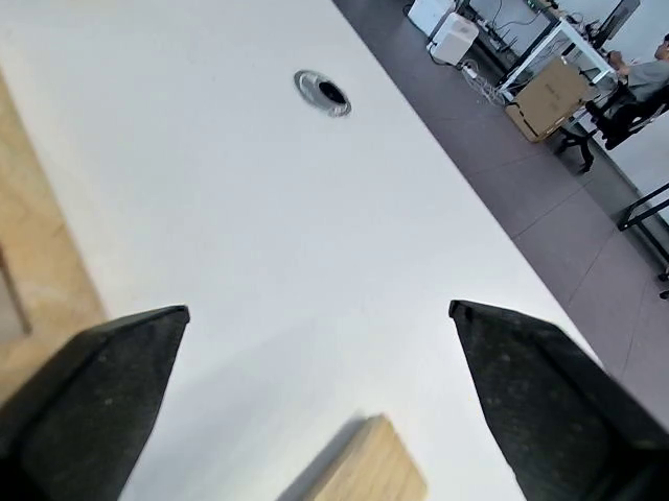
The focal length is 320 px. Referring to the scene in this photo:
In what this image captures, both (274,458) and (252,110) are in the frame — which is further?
(252,110)

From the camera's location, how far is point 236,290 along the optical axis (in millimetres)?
165

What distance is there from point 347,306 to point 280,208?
2.99 inches

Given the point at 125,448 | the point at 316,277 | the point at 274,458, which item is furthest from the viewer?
the point at 316,277

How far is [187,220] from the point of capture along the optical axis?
170 mm

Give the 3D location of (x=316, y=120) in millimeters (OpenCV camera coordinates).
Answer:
(-11, -126, 256)

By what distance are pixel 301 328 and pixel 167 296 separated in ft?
0.221

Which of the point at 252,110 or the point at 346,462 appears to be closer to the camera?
the point at 346,462

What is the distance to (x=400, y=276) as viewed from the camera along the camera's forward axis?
0.226 meters

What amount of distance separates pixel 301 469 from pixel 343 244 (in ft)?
0.431

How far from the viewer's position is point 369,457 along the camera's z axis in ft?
0.474

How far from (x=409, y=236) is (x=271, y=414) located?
0.166 meters

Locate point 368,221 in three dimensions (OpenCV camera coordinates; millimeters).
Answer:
(28, -41, 235)

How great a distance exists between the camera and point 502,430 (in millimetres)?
74

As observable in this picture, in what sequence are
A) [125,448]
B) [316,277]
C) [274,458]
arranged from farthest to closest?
[316,277] → [274,458] → [125,448]

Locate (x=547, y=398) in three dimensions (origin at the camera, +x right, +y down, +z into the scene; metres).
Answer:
(0.042, 0.023, 0.061)

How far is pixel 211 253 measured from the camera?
169mm

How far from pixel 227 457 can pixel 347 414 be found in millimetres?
60

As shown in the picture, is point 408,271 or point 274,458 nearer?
point 274,458

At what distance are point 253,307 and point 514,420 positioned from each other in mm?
126

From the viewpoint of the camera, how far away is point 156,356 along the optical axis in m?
0.083

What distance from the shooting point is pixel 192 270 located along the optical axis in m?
0.159

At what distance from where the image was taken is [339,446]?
6.02 inches
